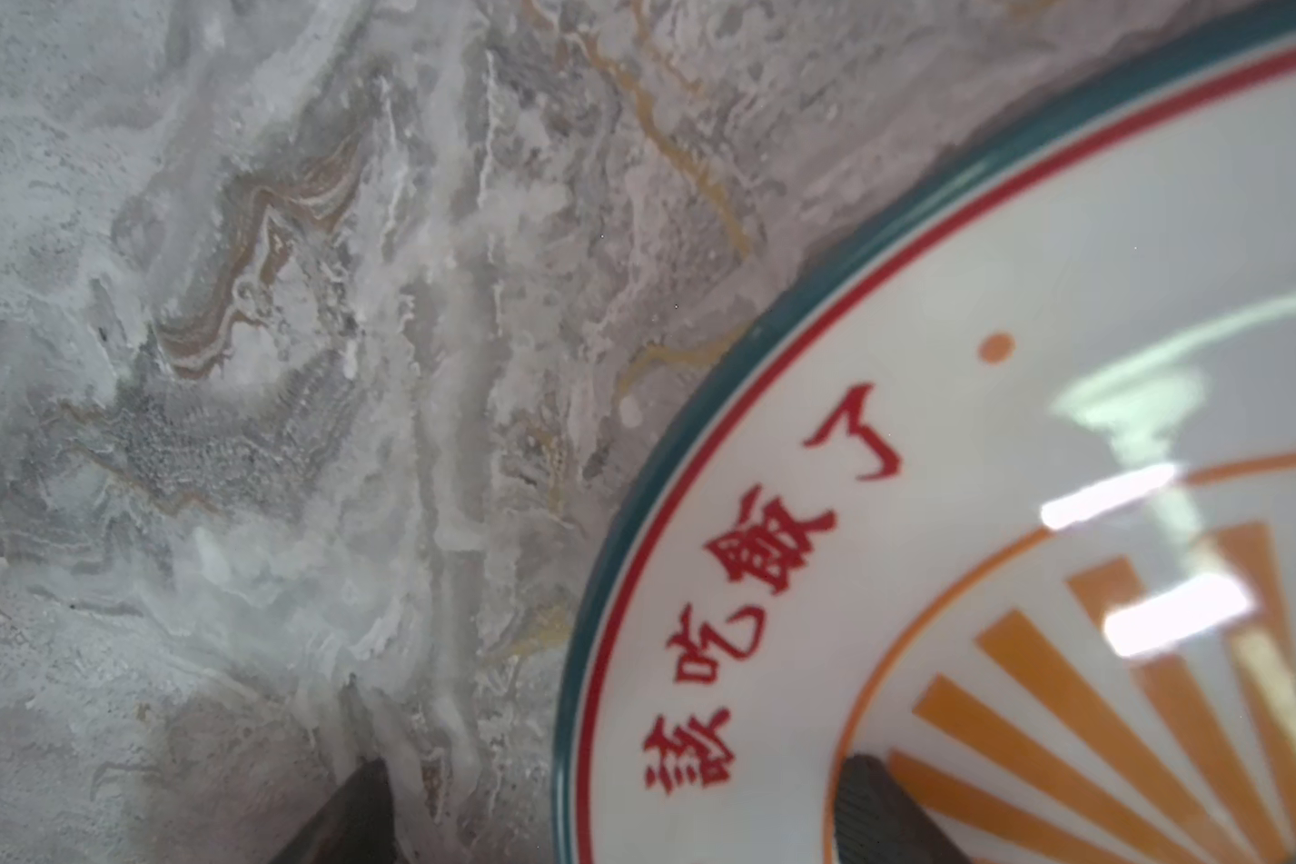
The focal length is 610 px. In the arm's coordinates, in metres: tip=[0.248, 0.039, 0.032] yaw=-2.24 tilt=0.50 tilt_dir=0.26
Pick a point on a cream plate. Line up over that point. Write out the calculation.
Cream plate: at (1045, 531)
Spot straight below the gripper: (614, 778)
Gap right in the image ~ 0.056 m
Gap up in the image ~ 0.042 m
Image right, in the arm's axes = (cos(yaw), sin(yaw)) = (cos(-2.24), sin(-2.24)) = (-0.620, -0.784)
Image up, in the arm's axes = (-sin(yaw), cos(yaw)) = (0.784, -0.620)
Move = gap right * image right + gap up * image up = 0.056 * (-0.620, -0.784) + 0.042 * (0.784, -0.620) = (-0.002, -0.070) m
Target = tip + move = (0.248, 0.039) + (-0.002, -0.070) = (0.246, -0.031) m
Distance to move = sqrt((-0.002)**2 + (-0.070)**2) = 0.070 m
Lined up already (within 0.02 m)? 0.070 >= 0.02, so no
